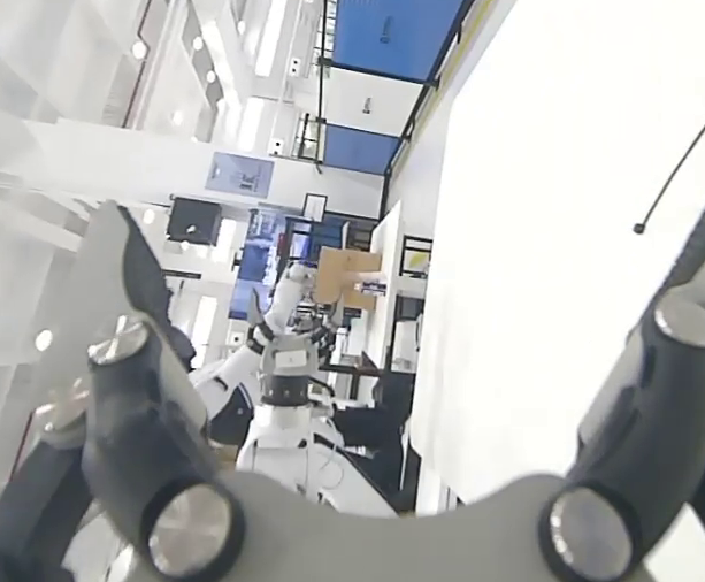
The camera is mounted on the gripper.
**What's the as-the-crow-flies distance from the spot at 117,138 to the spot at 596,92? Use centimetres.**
371.0 cm.

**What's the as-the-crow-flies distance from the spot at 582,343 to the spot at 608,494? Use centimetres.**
35.7 cm.

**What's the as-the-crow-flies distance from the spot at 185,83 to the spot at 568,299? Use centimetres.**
538.2 cm.

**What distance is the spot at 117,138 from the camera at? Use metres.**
3.541 m.

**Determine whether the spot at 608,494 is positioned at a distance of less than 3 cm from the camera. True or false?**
False.

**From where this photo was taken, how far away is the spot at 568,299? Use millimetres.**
418 mm.

